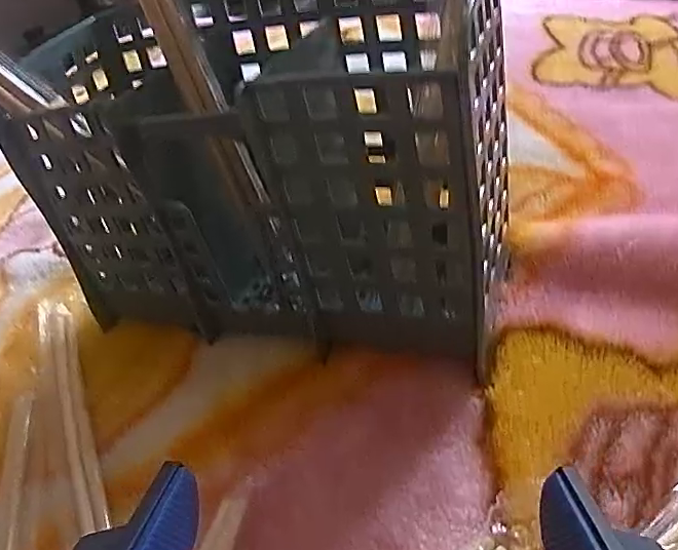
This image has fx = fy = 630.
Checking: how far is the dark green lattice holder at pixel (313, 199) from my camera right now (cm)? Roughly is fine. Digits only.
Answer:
19
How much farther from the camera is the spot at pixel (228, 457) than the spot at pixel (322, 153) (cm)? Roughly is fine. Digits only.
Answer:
3
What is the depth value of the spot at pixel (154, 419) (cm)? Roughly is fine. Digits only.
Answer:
22
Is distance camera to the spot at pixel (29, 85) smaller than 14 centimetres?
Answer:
No
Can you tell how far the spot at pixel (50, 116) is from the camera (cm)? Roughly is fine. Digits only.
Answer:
20
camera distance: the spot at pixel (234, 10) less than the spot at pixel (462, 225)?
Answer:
No
